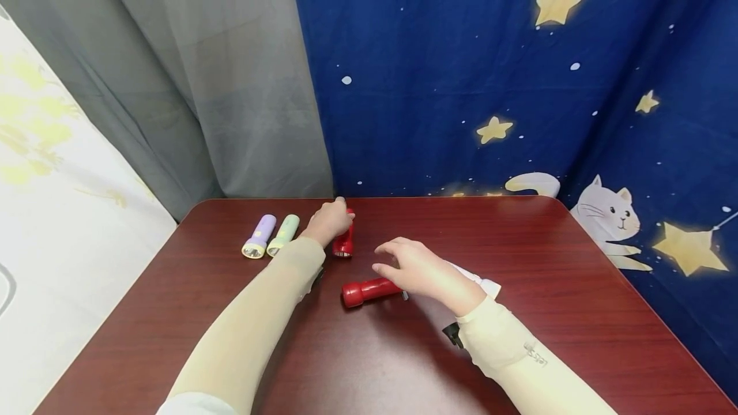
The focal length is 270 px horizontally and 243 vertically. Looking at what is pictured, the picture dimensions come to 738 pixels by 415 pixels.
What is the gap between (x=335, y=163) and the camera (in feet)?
2.15

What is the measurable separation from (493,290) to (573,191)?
1.541 ft

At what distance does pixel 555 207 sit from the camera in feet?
2.36

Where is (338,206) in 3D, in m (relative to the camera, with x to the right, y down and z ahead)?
(-0.074, -0.002, 0.540)

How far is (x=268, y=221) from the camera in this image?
63.1 centimetres

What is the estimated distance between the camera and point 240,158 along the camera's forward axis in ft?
2.20

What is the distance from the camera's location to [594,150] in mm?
634

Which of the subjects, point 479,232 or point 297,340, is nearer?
point 297,340

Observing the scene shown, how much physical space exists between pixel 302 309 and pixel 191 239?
346mm

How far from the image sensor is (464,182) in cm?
72.2

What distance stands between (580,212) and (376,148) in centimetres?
51.7

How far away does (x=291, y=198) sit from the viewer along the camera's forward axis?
29.54 inches

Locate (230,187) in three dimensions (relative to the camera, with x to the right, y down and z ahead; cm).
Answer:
(-39.9, -6.0, 74.5)

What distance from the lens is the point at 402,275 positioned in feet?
1.25

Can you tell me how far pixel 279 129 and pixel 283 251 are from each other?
328 millimetres

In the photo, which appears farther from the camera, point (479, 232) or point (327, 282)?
point (479, 232)

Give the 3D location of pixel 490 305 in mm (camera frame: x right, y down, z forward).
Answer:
(141, 135, 336)

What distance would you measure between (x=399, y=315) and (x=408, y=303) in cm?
3.1

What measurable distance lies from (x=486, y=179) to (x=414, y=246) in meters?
0.42

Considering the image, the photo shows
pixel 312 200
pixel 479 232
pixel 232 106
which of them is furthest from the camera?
pixel 312 200

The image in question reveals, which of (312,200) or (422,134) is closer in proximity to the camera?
(422,134)

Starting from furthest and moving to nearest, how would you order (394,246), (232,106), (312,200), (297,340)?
(312,200)
(232,106)
(297,340)
(394,246)

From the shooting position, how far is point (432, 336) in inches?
18.46
